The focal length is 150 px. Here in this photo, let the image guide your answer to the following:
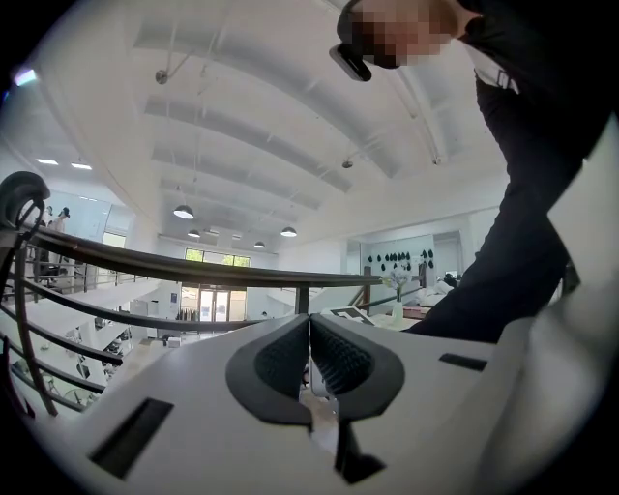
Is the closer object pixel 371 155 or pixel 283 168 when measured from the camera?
pixel 371 155

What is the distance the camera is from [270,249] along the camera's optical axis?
7355 millimetres

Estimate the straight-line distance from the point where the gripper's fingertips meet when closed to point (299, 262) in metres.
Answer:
6.182

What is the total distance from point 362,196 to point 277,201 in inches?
114.57

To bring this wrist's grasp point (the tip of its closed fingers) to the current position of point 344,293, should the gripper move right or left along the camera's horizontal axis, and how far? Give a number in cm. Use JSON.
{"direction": "right", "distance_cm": 81.9}

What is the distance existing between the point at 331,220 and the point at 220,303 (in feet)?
22.253

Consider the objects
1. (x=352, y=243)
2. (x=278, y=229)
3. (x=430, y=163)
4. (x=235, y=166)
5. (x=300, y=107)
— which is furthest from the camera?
(x=278, y=229)

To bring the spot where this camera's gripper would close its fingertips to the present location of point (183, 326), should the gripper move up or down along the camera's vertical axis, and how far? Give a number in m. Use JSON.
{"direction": "down", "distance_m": 0.245}

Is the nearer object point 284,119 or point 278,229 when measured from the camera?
point 284,119

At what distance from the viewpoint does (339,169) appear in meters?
3.612

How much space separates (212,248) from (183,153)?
13.861 ft

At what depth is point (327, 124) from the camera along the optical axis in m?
2.139

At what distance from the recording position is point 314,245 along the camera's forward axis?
5.637 m

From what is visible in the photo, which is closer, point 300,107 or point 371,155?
point 300,107

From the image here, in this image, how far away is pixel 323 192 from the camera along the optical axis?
187.02 inches

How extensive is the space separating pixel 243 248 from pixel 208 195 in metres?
2.974

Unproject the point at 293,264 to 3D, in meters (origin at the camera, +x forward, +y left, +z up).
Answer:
(6.527, 0.661, -0.922)

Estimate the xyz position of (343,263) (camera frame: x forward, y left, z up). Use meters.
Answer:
(4.710, -1.172, -0.641)

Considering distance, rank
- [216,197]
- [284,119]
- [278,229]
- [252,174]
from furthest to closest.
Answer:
[278,229]
[216,197]
[252,174]
[284,119]

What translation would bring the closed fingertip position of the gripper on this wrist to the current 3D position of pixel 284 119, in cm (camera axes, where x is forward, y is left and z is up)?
(218.1, 45.5, 245.1)

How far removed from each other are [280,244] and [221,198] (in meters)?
3.576

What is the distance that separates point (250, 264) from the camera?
6.789 metres

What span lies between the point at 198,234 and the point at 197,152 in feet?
11.025

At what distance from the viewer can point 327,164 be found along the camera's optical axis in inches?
138.22

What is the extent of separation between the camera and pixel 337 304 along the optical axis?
116.44 inches

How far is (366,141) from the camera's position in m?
2.570

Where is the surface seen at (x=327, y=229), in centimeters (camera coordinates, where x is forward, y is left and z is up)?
(504.0, -66.7, 50.4)
